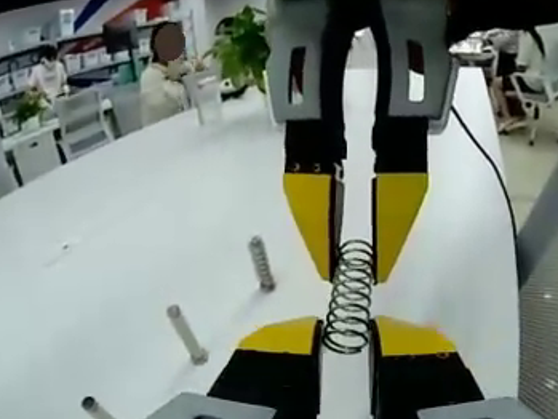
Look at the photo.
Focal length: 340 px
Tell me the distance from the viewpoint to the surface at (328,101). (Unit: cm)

about 13.6 cm

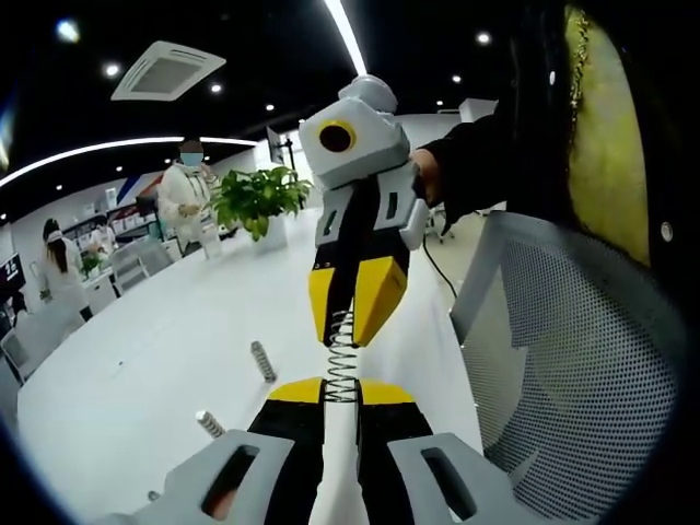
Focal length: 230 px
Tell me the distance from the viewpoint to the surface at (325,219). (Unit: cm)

about 17.8 cm

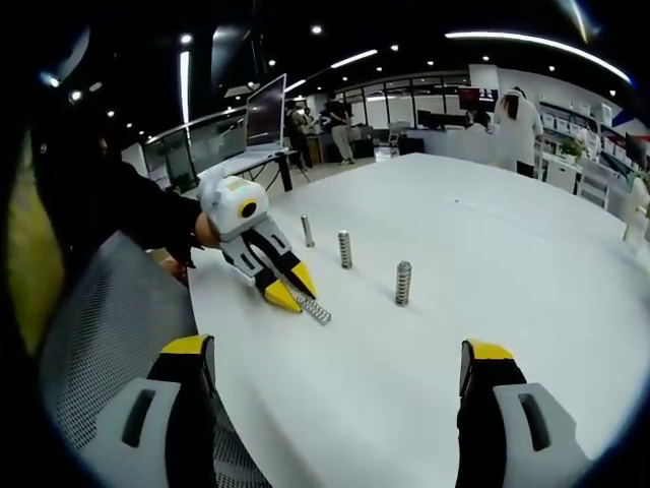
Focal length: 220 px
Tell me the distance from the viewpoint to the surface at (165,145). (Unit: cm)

about 373.4 cm

